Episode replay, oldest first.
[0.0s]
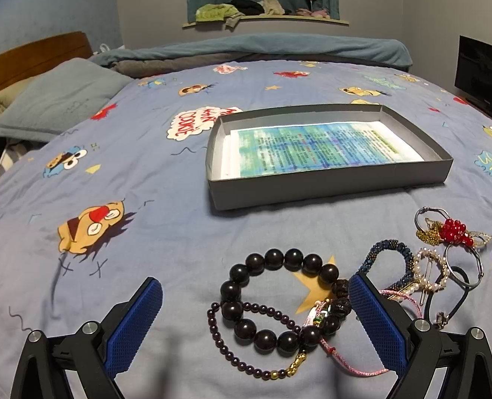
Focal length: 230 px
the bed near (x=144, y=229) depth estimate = 8.4 in.
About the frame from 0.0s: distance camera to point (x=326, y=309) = 5.5 in.
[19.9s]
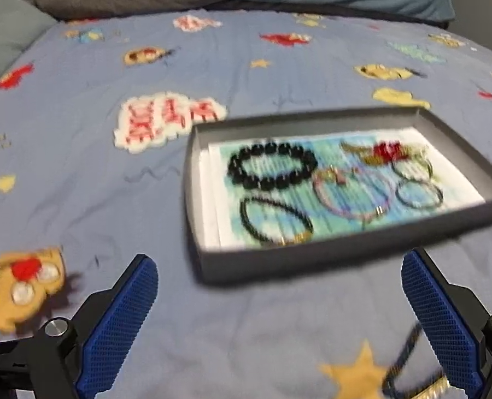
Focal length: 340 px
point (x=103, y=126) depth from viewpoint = 16.2 in.
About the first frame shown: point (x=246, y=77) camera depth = 27.9 in.
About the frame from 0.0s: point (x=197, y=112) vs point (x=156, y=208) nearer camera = Point (x=156, y=208).
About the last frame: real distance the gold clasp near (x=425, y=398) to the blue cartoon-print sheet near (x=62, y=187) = 14.3 in.
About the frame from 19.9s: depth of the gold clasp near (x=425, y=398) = 6.4 in.
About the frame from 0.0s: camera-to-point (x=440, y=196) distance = 7.9 in.
